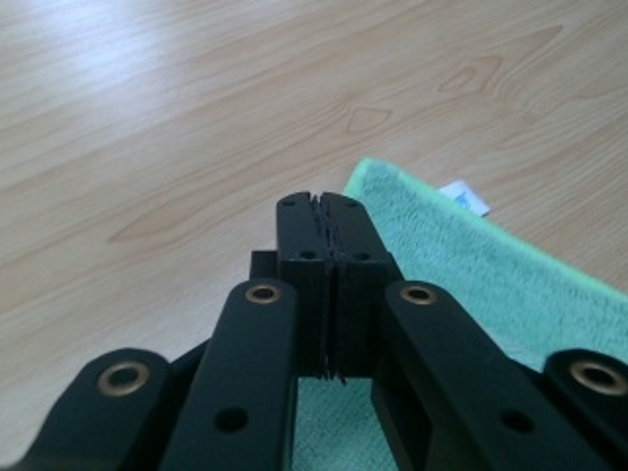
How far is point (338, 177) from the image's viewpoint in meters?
0.20

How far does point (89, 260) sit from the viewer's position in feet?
0.53

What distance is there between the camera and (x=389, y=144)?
221 millimetres

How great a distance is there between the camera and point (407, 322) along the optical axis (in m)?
0.07

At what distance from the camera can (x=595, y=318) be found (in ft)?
0.62

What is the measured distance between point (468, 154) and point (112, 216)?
17.6 cm

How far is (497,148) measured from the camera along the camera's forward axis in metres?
0.23

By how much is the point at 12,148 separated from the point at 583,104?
0.31 metres

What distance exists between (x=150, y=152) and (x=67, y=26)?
0.10 m

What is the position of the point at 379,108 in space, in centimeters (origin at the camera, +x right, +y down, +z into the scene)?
(3.5, -6.9, 23.4)

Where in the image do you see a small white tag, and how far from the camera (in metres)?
[464,197], 0.208 metres

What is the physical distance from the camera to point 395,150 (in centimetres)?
22.0

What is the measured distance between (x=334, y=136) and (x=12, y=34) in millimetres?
181

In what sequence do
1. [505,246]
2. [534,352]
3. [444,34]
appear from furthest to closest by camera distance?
[444,34] > [505,246] > [534,352]

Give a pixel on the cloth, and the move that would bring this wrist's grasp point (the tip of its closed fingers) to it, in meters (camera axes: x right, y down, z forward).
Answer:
(501, 285), offset (0.083, 0.026, 0.081)

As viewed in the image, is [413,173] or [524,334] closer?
[524,334]

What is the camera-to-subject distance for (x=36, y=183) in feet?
0.58

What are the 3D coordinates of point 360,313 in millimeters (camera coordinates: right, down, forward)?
(9, 16, 86)

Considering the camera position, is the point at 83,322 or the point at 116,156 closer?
the point at 83,322
